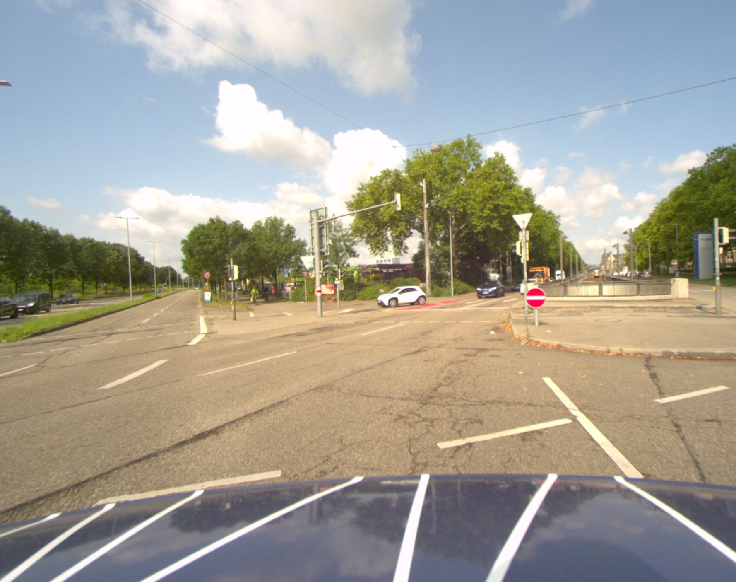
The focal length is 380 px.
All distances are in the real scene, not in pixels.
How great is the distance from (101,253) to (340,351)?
9058cm

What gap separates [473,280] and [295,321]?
2871 centimetres

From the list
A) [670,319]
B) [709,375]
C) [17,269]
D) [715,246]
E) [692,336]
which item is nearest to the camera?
[709,375]

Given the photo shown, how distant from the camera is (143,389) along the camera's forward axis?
26.4 ft

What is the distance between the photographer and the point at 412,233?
1681 inches

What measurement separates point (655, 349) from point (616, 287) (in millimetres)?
10146

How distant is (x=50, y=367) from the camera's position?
1140 cm

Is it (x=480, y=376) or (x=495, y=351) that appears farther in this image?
(x=495, y=351)

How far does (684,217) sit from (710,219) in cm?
1412

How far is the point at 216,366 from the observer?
386 inches

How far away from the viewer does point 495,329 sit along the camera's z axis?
505 inches

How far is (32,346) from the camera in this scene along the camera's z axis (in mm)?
16169

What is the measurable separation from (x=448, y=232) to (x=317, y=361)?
118ft

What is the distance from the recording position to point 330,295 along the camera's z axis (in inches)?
1534

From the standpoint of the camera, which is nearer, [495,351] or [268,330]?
[495,351]

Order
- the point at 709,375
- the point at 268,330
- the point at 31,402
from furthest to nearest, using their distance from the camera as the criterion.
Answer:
1. the point at 268,330
2. the point at 31,402
3. the point at 709,375

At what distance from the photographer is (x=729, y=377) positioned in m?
5.50

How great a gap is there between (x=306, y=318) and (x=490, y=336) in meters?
13.3

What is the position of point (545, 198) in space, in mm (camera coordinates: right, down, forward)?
(37040, -19172, 72690)

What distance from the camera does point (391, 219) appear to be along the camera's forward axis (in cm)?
3498

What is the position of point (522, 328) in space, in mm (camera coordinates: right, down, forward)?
(5039, 1216, 11507)

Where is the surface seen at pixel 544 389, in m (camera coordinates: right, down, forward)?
(3.07, 1.70, 6.12)
